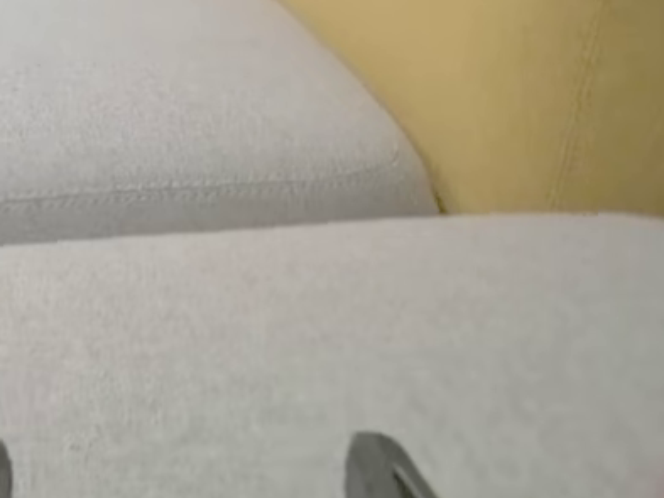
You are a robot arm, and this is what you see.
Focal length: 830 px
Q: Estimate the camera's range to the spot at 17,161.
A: 20.1 inches.
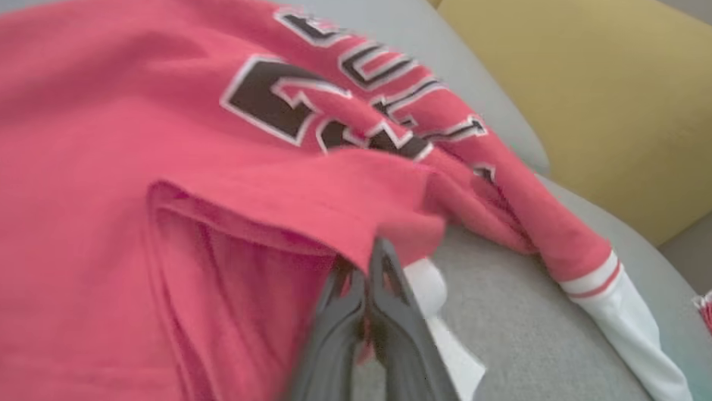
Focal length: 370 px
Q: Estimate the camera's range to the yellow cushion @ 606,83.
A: 27.8 inches.
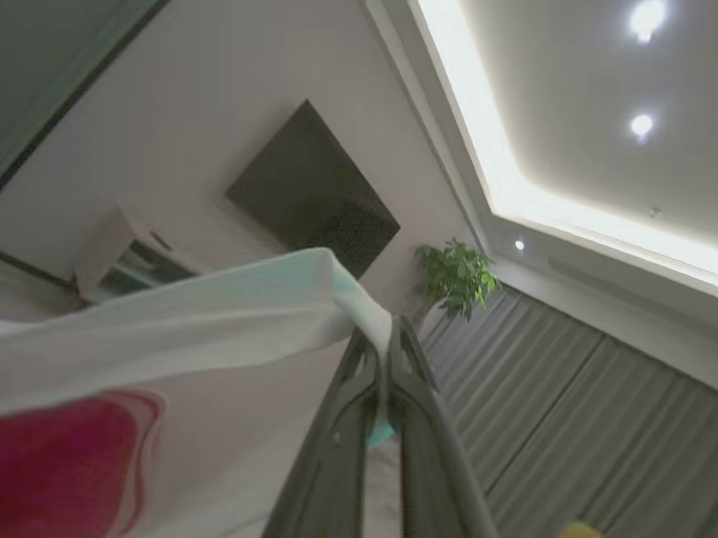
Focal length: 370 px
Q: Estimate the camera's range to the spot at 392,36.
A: 93.3 inches.
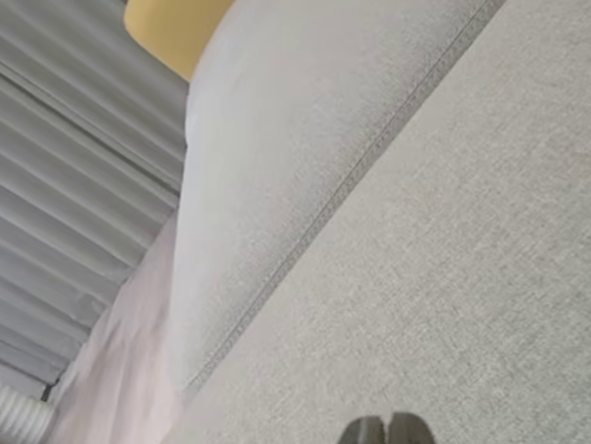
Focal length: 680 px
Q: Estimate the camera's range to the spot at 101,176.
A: 145.9 inches.
